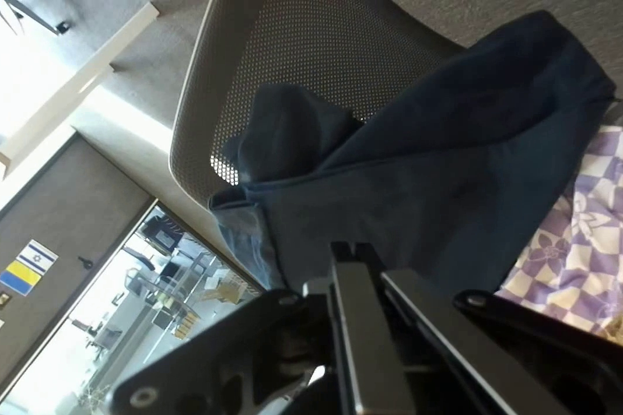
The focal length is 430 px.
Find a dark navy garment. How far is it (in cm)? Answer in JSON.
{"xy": [433, 182], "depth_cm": 26.5}
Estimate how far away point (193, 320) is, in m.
4.96
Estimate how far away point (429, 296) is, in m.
0.12
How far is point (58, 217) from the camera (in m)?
4.10
